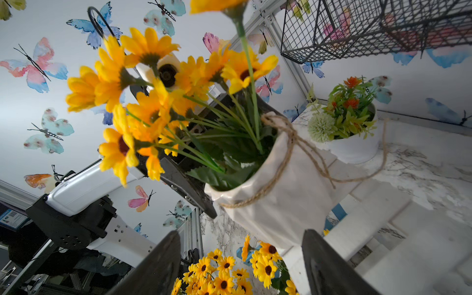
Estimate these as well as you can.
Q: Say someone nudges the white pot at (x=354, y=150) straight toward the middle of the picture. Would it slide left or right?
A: Left.
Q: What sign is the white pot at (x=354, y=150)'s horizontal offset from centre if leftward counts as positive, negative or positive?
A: Negative.
